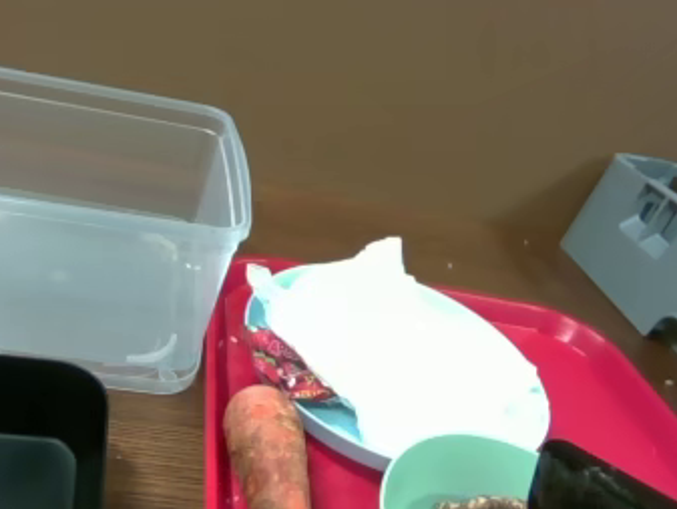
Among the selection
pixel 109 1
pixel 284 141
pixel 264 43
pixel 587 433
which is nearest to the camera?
pixel 587 433

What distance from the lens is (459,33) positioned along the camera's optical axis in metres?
0.592

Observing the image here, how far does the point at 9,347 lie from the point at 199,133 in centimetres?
19.9

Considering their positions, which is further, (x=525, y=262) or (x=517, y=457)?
(x=525, y=262)

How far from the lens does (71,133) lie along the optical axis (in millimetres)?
437

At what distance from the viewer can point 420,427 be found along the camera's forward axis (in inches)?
13.59

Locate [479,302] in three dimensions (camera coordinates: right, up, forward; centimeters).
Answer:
(10.1, -3.6, 51.2)

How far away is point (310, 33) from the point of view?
0.565 meters

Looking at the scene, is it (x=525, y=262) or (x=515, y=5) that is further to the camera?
(x=525, y=262)

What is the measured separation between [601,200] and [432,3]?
0.253 meters

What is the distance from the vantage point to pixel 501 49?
0.606m

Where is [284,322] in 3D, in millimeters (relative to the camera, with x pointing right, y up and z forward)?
(-32, -39, 372)

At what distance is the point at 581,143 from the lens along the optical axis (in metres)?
0.673

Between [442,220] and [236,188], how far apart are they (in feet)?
1.152

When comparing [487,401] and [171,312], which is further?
[487,401]

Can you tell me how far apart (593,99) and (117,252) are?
1.659ft

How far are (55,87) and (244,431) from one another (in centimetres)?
27.3

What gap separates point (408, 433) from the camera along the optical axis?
340mm

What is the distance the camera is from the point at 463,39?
23.40 inches

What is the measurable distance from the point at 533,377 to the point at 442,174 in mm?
283

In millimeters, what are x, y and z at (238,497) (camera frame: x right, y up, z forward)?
(-47, -114, 302)

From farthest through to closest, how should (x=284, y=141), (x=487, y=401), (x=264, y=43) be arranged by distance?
(x=284, y=141)
(x=264, y=43)
(x=487, y=401)

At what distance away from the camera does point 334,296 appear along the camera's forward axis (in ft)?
1.360
